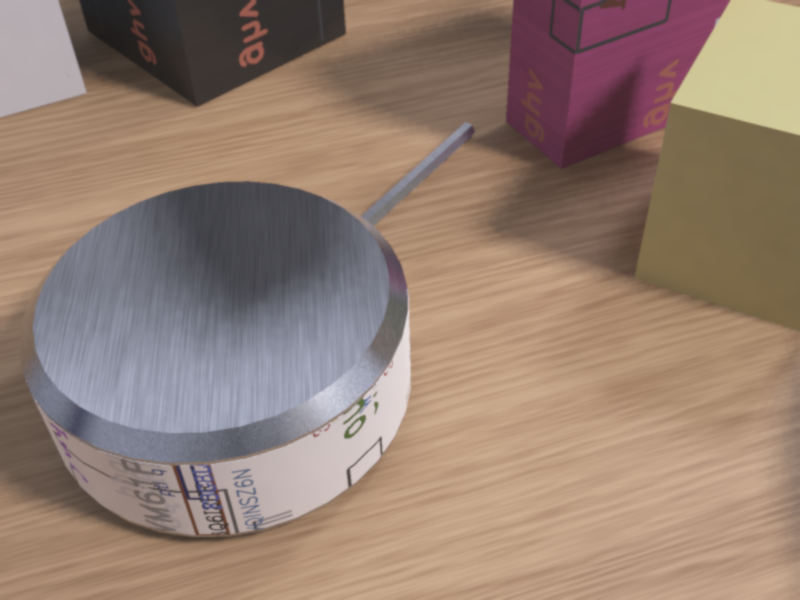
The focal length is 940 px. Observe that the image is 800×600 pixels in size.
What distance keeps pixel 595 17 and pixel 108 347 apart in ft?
0.508

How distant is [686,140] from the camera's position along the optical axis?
22.0 cm

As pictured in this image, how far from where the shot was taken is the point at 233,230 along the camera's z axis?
0.722 feet

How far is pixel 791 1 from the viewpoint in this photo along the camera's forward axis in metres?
0.358

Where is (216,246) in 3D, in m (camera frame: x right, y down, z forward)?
(-0.042, -0.012, 0.216)

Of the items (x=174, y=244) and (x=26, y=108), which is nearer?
(x=174, y=244)

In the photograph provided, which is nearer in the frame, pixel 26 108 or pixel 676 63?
pixel 676 63

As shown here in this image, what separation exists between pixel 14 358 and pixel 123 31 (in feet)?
0.465

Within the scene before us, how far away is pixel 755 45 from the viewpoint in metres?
0.232

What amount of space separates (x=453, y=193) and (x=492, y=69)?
7.0cm

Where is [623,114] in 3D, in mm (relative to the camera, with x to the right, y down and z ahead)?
(68, -57, 287)

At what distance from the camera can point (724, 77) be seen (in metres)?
0.222

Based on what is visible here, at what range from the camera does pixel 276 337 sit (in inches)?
7.71

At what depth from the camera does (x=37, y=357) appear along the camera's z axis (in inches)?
7.64

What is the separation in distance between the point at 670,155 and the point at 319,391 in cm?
10.4

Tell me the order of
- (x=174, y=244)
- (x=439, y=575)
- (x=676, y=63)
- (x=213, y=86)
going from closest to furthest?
(x=439, y=575) → (x=174, y=244) → (x=676, y=63) → (x=213, y=86)

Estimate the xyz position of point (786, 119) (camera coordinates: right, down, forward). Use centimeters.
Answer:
(8.6, -4.0, 21.0)

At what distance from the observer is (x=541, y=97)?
0.283m

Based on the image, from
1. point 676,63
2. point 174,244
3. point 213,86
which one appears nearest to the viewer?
point 174,244

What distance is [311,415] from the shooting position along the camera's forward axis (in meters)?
0.184

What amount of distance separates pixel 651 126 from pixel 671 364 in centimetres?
9.7

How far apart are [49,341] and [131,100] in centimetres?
14.9

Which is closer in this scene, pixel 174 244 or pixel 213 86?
pixel 174 244
